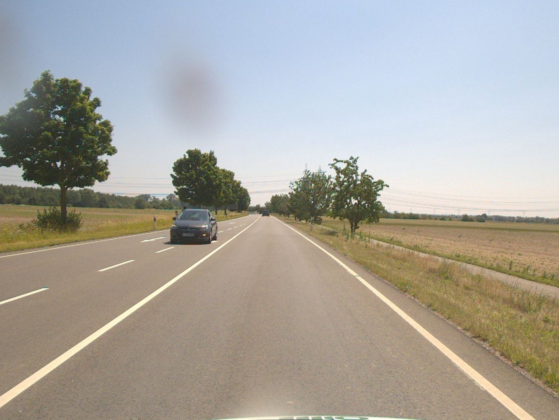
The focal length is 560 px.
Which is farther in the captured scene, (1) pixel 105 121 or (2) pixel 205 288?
(1) pixel 105 121

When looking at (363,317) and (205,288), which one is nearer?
(363,317)

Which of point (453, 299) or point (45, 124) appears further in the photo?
point (45, 124)

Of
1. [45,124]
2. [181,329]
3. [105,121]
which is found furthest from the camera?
[105,121]

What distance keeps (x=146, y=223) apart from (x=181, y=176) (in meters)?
31.3

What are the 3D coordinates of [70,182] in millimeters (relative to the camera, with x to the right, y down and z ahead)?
(-11616, -1450, 31658)

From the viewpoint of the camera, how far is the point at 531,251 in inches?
1804

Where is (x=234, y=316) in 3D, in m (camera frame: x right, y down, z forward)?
(-0.66, 1.48, 8.31)

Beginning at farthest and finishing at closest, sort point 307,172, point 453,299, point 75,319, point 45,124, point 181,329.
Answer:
1. point 307,172
2. point 45,124
3. point 453,299
4. point 75,319
5. point 181,329

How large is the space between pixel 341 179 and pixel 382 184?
3.12 m

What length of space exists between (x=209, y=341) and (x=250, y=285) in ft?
15.8

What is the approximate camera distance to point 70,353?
6035 mm

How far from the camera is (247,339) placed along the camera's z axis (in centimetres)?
674

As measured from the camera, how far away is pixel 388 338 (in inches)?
271

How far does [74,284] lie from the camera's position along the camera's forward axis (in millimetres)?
11302

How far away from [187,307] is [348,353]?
3.55 meters

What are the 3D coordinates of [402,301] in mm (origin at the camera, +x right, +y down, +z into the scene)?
(2113, 1498, 9631)

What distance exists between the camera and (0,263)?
1565 cm

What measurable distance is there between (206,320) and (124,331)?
1193 mm

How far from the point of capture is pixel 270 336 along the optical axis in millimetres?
6936

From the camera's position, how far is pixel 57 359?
19.0ft

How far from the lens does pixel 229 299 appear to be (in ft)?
31.7

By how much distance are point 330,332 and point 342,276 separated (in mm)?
6237
